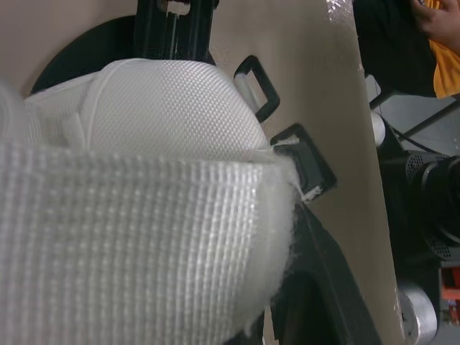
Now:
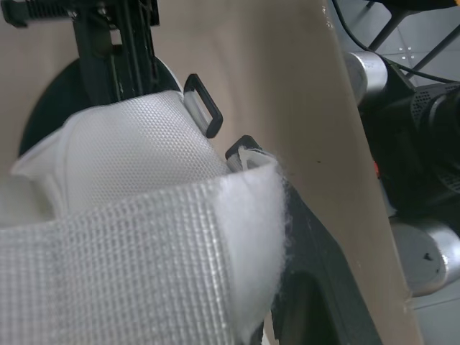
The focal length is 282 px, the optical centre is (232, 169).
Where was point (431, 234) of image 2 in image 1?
[408, 294]
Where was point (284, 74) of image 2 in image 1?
[314, 96]
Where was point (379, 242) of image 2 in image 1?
[379, 281]
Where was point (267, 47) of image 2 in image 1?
[302, 68]
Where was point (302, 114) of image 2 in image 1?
[325, 138]
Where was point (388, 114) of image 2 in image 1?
[383, 169]
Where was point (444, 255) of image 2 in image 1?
[418, 318]
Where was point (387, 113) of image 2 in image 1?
[382, 168]
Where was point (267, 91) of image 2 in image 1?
[296, 107]
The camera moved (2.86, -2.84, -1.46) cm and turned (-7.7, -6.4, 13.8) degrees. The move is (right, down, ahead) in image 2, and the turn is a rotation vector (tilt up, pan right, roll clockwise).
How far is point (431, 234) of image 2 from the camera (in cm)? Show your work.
In image 1: (408, 294)
Lens distortion: small
With the camera's turn undone = (408, 294) rotated by (7.7, 6.4, -13.8) degrees = (469, 209)
Disparity in x = 469 - 431 = 38 px
Pixels from centre = 469 - 232 = 237 px
Depth = (focal length * move right - pixels from centre * move ahead) / disparity = (282 * 2.86 - 237 * (-1.46)) / 38 = (806.52 - (-346.02)) / 38 = 1152.54 / 38 = 30.3 cm
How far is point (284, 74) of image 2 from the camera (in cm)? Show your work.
In image 1: (314, 96)
Lens distortion: small
With the camera's turn undone = (314, 96) rotated by (7.7, 6.4, -13.8) degrees = (328, 27)
Disparity in y = 27 - 74 = -47 px
Pixels from centre = 27 - 169 = -142 px
Depth = (focal length * move down - pixels from centre * move ahead) / disparity = (282 * (-2.84) - (-142) * (-1.46)) / (-47) = (-800.88 - 207.32) / (-47) = -1008.2 / (-47) = 21.5 cm
